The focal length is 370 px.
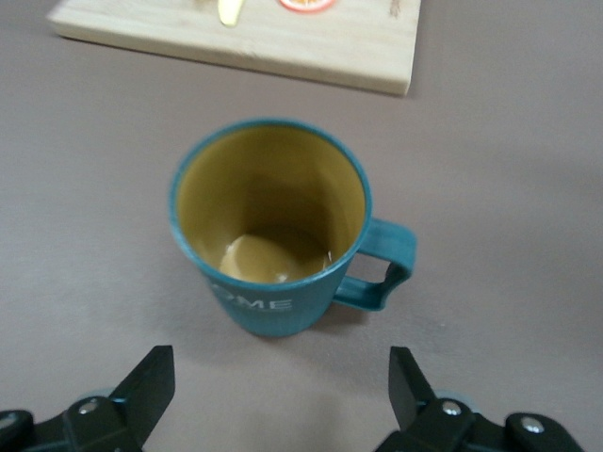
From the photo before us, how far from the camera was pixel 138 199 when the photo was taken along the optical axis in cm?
25.6

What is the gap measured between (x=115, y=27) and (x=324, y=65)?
0.19 m

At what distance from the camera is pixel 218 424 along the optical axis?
7.52 inches

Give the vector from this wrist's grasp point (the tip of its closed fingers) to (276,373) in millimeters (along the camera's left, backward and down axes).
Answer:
(5, -39, 18)

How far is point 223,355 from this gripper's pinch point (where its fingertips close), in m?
0.06

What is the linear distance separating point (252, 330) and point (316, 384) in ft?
0.15

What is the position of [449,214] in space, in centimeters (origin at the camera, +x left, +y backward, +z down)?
(-10.2, -25.5, -1.1)

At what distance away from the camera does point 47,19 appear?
1.153ft

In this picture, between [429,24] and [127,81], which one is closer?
[127,81]

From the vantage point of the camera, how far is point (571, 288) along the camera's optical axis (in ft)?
0.76

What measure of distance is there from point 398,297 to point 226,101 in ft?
0.68

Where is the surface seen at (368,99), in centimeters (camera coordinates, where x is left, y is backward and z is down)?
(-5.4, -30.7, -11.0)

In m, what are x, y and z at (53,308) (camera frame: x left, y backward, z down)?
(0.151, -0.218, 0.047)

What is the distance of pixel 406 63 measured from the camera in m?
0.31

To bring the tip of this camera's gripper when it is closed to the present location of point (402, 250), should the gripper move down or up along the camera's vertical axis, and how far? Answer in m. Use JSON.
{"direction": "up", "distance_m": 0.053}

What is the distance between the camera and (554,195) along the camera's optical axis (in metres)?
0.27

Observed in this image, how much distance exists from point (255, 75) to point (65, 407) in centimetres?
27.5

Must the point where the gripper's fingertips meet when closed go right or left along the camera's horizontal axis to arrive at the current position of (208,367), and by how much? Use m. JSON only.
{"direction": "left", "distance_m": 0.043}

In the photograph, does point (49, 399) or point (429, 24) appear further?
point (429, 24)

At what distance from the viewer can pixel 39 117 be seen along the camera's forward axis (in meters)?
0.29

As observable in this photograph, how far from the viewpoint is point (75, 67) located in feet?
1.05

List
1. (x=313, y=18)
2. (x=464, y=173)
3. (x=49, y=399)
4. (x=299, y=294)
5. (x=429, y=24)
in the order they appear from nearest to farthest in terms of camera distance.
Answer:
(x=299, y=294), (x=49, y=399), (x=464, y=173), (x=313, y=18), (x=429, y=24)

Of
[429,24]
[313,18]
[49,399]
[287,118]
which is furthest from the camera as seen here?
[429,24]

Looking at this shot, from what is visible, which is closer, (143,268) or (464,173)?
(143,268)

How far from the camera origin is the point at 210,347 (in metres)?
0.21

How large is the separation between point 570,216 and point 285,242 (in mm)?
203

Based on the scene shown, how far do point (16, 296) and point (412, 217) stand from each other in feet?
0.84
